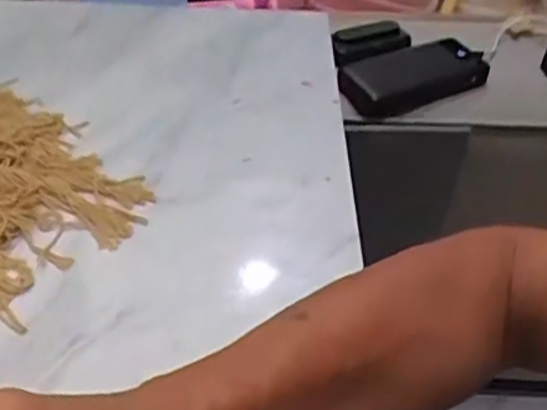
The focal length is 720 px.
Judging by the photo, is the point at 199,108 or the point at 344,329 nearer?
the point at 344,329

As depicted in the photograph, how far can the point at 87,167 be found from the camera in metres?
0.536

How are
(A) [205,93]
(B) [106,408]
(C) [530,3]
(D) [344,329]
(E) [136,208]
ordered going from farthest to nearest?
(C) [530,3] > (A) [205,93] > (E) [136,208] > (D) [344,329] > (B) [106,408]

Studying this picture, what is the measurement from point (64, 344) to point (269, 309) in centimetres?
13.5

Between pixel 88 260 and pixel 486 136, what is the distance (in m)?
0.448

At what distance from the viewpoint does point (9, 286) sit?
44.9 cm

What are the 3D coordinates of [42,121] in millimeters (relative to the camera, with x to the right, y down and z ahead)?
(-182, -66, 565)

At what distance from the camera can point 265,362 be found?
311 mm

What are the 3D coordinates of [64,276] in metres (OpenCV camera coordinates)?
(-0.135, 0.046, 0.461)

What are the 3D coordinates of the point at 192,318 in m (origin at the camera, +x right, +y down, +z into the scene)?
(-0.052, 0.072, 0.457)

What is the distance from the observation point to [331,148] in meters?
0.640

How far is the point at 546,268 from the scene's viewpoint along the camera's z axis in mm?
372

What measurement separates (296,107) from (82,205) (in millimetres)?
220

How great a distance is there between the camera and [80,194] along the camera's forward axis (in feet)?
1.677

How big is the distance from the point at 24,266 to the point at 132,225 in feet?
0.251

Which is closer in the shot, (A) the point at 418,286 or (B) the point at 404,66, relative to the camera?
(A) the point at 418,286

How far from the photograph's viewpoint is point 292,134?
633 millimetres

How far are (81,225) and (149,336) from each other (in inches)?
4.14

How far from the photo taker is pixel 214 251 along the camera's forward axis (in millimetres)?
508

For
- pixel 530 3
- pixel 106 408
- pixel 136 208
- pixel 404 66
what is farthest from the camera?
pixel 530 3

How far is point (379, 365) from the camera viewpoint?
34.5cm

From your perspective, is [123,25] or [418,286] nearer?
[418,286]

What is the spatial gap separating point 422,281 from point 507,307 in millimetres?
49
